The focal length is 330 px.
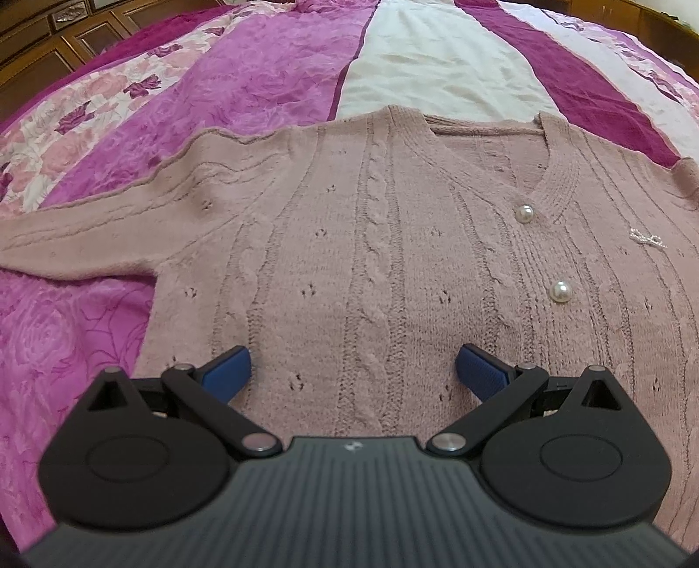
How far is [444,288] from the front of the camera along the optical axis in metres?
0.165

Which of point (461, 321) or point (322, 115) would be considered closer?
point (461, 321)

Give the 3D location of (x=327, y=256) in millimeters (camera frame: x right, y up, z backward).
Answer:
(-16, 7, -188)

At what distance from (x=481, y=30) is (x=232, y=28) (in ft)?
2.200

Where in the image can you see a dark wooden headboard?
(52,44)

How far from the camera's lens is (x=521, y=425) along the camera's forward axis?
0.059 meters

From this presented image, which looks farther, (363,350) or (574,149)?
(574,149)

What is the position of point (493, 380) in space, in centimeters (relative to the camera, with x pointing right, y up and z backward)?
(4.8, -3.9, -10.0)

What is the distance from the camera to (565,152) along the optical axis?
25.2cm

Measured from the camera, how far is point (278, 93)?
38.6 cm

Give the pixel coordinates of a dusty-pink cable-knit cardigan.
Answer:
(375, 261)

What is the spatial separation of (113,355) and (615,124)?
56.6cm

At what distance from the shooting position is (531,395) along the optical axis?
0.073m

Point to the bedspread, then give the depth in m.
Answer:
[245,83], 0.399 m

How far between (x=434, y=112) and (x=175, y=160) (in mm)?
273

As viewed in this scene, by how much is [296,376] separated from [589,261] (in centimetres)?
18.6

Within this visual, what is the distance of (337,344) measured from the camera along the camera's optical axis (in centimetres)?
15.3

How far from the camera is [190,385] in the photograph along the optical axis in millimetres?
78

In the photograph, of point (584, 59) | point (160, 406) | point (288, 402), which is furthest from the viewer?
point (584, 59)

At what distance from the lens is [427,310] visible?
0.518 feet
